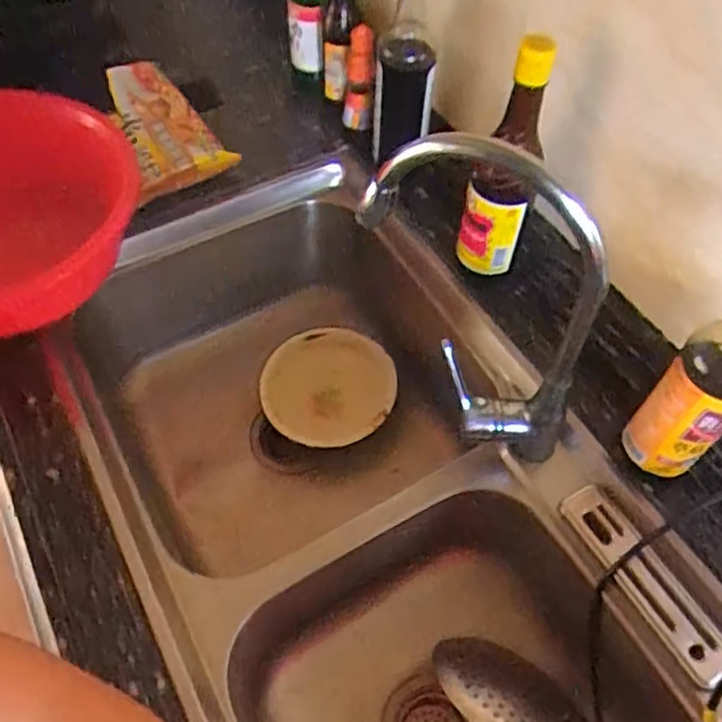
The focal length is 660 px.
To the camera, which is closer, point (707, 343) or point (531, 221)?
point (707, 343)

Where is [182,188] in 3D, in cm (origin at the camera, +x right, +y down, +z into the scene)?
(-21.2, -20.5, 78.6)

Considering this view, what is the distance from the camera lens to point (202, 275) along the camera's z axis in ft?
2.930

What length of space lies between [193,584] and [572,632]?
371 millimetres

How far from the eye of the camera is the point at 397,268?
0.906 metres

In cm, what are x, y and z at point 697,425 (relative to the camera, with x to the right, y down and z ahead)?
(25.6, 4.9, 50.5)

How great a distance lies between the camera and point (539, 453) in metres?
0.639

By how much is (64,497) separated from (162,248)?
1.085 ft

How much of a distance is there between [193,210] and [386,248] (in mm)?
258

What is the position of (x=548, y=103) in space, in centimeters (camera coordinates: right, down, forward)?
(17.4, -24.0, 61.7)

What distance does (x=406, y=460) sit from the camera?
0.849 m

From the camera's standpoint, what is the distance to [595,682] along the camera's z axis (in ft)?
2.107

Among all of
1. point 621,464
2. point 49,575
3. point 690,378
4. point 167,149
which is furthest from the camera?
point 167,149

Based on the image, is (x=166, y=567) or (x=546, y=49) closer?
(x=546, y=49)

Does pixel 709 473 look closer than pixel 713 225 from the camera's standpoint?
No

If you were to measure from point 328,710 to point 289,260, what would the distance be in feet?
1.767

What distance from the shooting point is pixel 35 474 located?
598 mm

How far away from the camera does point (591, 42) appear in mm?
551

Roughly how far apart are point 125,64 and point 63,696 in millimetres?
687

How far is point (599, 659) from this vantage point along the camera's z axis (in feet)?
2.111

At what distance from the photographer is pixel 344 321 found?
3.074ft

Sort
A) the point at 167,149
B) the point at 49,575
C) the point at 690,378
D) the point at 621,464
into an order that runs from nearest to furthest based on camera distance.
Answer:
the point at 690,378
the point at 49,575
the point at 621,464
the point at 167,149

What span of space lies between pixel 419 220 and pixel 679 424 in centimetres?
45.2
